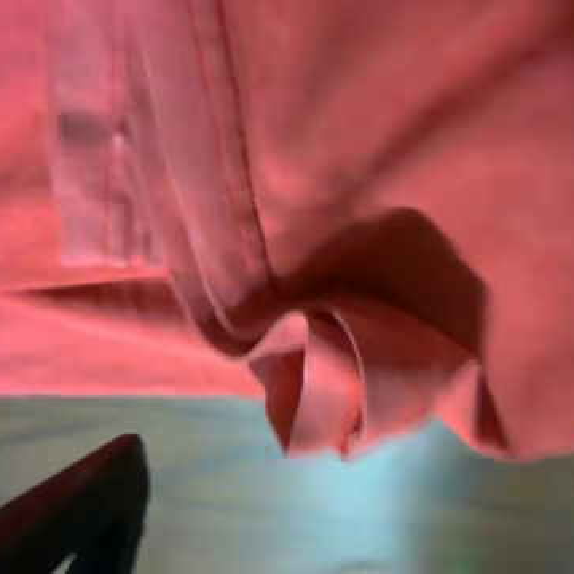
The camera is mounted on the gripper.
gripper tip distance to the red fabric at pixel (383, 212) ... 7.6 cm
